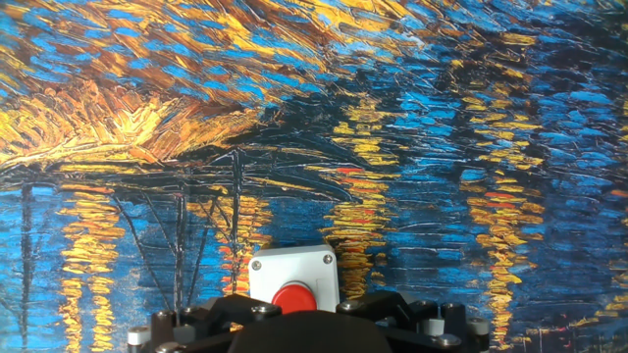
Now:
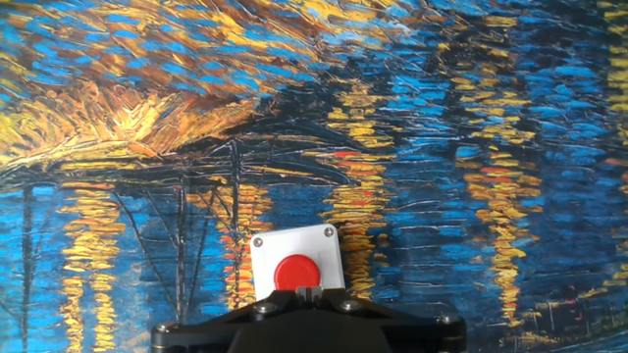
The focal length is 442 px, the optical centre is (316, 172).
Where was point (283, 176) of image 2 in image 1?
[284, 189]
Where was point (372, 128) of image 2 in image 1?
[377, 146]
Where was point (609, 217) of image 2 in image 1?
[608, 248]
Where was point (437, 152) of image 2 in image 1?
[442, 173]
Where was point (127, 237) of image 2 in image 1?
[126, 242]
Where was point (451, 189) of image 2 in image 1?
[453, 212]
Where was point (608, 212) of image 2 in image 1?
[608, 243]
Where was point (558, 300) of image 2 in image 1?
[549, 327]
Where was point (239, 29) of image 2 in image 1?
[246, 33]
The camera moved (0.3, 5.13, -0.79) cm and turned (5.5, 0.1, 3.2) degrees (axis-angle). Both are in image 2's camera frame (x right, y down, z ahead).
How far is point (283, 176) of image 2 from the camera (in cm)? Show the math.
Match in image 1: (284, 189)
Lens distortion: small
Corrected for the turn = (284, 189) rotated by (-5.5, -0.1, -3.2) degrees = (285, 234)
Parallax in y = 234 − 176 = 58 px
Pixels from centre = 234 − 172 = 62 px
Depth = (focal length × move down − pixels from centre × move ahead) ÷ parallax = (442 × 5.13 − 62 × (-0.79)) ÷ 58 = (2267.46 − (-48.98)) ÷ 58 = 2316.44 ÷ 58 = 39.9 cm
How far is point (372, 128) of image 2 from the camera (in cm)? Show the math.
Match in image 1: (377, 146)
Lens distortion: small
Corrected for the turn = (377, 146) rotated by (-5.5, -0.1, -3.2) degrees = (376, 185)
Parallax in y = 185 − 128 = 57 px
Pixels from centre = 185 − 172 = 13 px
Depth = (focal length × move down − pixels from centre × move ahead) ÷ parallax = (442 × 5.13 − 13 × (-0.79)) ÷ 57 = (2267.46 − (-10.27)) ÷ 57 = 2277.73 ÷ 57 = 40.0 cm
